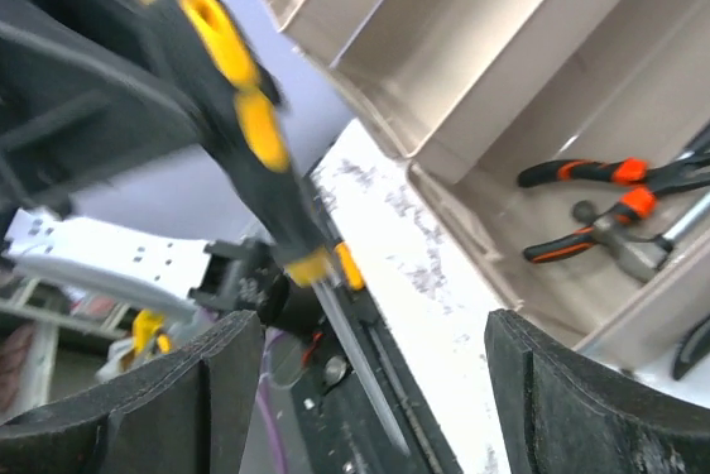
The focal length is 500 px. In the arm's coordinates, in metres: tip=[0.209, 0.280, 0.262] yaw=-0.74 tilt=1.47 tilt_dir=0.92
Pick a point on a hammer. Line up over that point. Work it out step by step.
Hammer: at (639, 258)
Going straight down, the gripper lands at: (644, 442)
Gap right in the picture ~ 0.036 m
Gap up in the picture ~ 0.100 m
Picture right, in the arm's axes = (cos(yaw), sin(yaw)) = (cos(-0.74), sin(-0.74)) = (0.738, -0.674)
Picture up, in the arm's axes = (-sin(yaw), cos(yaw)) = (0.674, 0.738)
Move = gap right * picture right + gap up * picture up = 0.036 * (0.738, -0.674) + 0.100 * (0.674, 0.738) = (0.094, 0.050) m
Target = tip + move = (0.209, 0.280) + (0.094, 0.050) = (0.303, 0.330) m
Length of the move = sqrt(0.094**2 + 0.050**2) = 0.106 m
Lined up before the move (within 0.02 m)? 0.106 >= 0.02, so no
